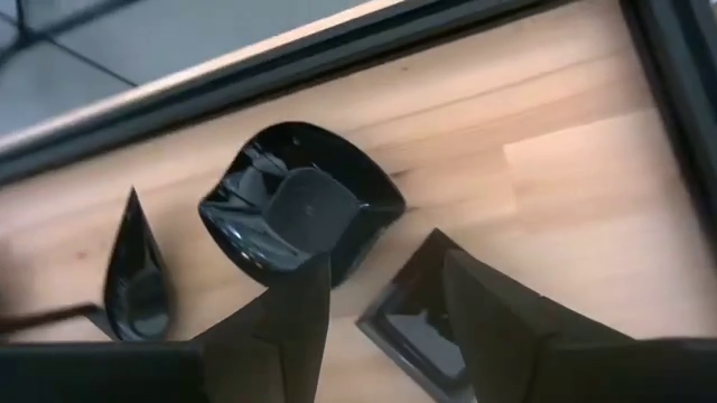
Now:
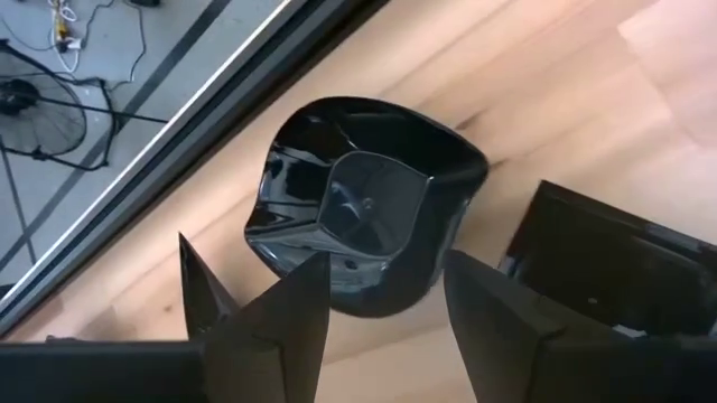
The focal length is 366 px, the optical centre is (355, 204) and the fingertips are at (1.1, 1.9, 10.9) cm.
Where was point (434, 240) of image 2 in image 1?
[354, 250]
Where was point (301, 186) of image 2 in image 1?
[259, 181]
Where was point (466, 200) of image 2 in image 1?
[383, 228]
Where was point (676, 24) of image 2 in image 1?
[533, 156]
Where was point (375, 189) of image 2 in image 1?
[318, 201]
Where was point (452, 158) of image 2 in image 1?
[382, 195]
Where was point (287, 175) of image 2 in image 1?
[252, 169]
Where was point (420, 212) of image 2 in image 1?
[348, 227]
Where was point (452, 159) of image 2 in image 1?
[381, 196]
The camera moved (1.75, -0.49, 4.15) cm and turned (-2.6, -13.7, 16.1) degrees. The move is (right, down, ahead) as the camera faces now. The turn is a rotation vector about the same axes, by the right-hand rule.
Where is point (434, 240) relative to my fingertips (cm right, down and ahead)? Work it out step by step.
Match in image 1: (354, 250)
Lens distortion: small
Without the rotation = (354, 250) rotated by (2.6, 13.7, -16.1) degrees = (453, 220)
Parallax in y = 220 - 240 = -20 px
Pixels from centre = 220 - 204 = 16 px
Depth = (focal length * move down - pixels from centre * move ahead) / parallax = (366 * (-0.49) - 16 * 4.15) / (-20) = (-179.34 - 66.4) / (-20) = -245.74 / (-20) = 12.3 cm
Right of the camera = (x - centre x) * depth / focal length = (434 - 355) * 12.3 / 366 = 2.7 cm
Down from the camera = (y - centre y) * depth / focal length = (240 - 204) * 12.3 / 366 = 1.2 cm
Offset = (right, down, depth) - fingertips = (2.7, 1.2, 12.3) - (1.1, 1.9, 10.9) = (1.6, -0.7, 1.4) cm
Between the fingers? maybe
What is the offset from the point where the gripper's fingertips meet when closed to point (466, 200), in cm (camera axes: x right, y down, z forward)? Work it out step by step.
Match in image 1: (383, 228)
Lens distortion: small, but there's too little parallax to triangulate reliably
Estimated depth ~ 12.6 cm
Right of the camera = (x - centre x) * depth / focal length = (466 - 355) * 12.6 / 366 = 3.8 cm
Down from the camera = (y - centre y) * depth / focal length = (200 - 204) * 12.6 / 366 = -0.1 cm
Offset = (right, down, depth) - fingertips = (3.8, -0.1, 12.6) - (1.1, 1.9, 10.9) = (2.7, -2.0, 1.7) cm
Between the fingers? no
